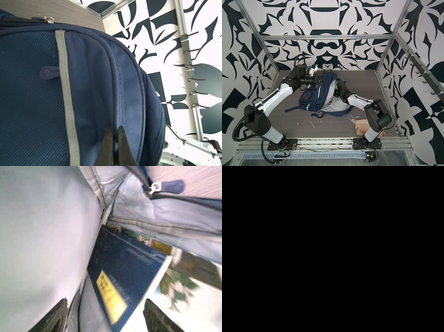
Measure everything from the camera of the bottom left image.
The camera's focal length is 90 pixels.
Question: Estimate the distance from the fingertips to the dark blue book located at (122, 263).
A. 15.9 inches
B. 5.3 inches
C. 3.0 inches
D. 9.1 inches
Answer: C.

